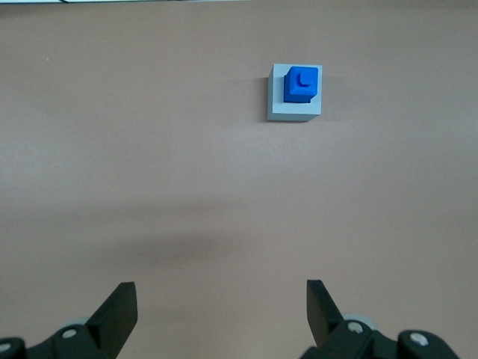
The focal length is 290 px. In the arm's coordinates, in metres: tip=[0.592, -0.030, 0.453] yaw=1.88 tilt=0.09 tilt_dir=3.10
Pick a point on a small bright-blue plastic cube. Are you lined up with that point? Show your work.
Small bright-blue plastic cube: pixel (301, 80)
Where the gripper would land: (232, 197)
Gap right in the picture ≈ 0.118 m
Gap up in the picture ≈ 0.199 m
Picture right, in the arm's axes = (cos(yaw), sin(yaw)) = (cos(1.88), sin(1.88)) = (-0.304, 0.953)
Picture up, in the arm's axes = (-sin(yaw), cos(yaw)) = (-0.953, -0.304)
Move = gap right × picture right + gap up × picture up = 0.118 × (-0.304, 0.953) + 0.199 × (-0.953, -0.304) = (-0.226, 0.052) m
Goal = tip + move = (0.592, -0.030) + (-0.226, 0.052) = (0.366, 0.022) m
Length of the move = √((-0.226)² + 0.052²) = 0.232 m
Lined up (within 0.02 m)? 0.232 ≥ 0.02, so no
